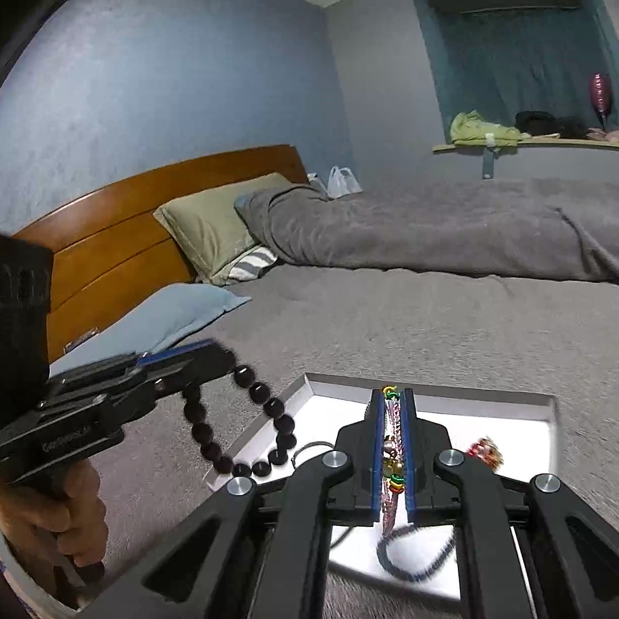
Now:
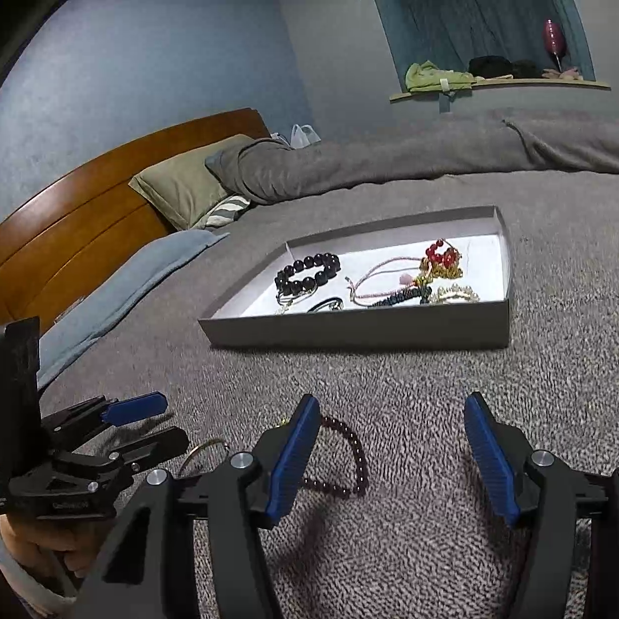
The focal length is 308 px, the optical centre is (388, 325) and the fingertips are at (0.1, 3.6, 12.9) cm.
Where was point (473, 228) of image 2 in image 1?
[523, 413]
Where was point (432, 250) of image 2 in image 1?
[473, 452]
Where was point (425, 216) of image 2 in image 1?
[471, 390]
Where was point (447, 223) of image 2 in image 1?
[494, 404]
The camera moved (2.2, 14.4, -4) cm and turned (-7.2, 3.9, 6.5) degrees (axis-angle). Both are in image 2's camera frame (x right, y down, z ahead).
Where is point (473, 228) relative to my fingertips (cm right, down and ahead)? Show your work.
Match in image 1: (523, 413)
Lens distortion: too large to triangulate
Depth ≈ 32.7 cm
Right of the camera ≈ 9.6 cm
Down from the camera ≈ -11.0 cm
From the fingertips = (right, down, depth) − fingertips = (9.6, -11.0, 32.7) − (0.1, 3.6, 12.9) = (9.5, -14.6, 19.8) cm
Would the fingertips close on that exact spot? no
